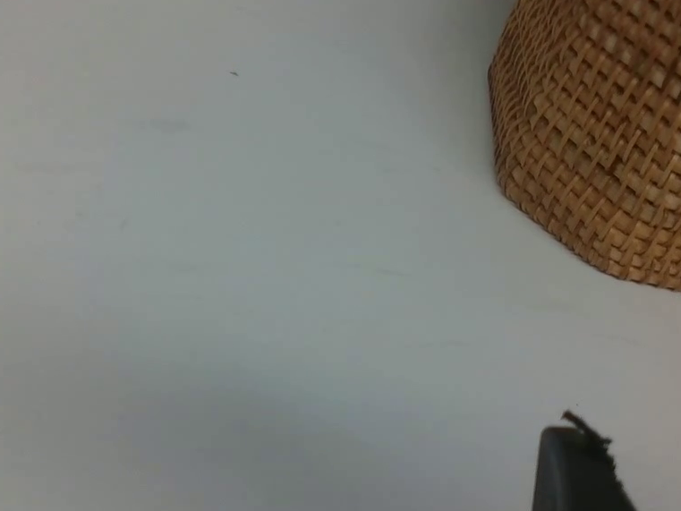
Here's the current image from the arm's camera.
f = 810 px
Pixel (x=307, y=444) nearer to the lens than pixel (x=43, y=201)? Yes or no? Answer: Yes.
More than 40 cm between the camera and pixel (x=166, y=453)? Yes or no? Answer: No.
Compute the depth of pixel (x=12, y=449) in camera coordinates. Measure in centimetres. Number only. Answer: 20.1
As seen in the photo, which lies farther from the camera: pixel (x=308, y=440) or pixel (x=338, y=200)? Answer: pixel (x=338, y=200)
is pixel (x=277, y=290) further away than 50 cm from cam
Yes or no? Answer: No.
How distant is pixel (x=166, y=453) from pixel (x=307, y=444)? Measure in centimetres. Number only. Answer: 3.8
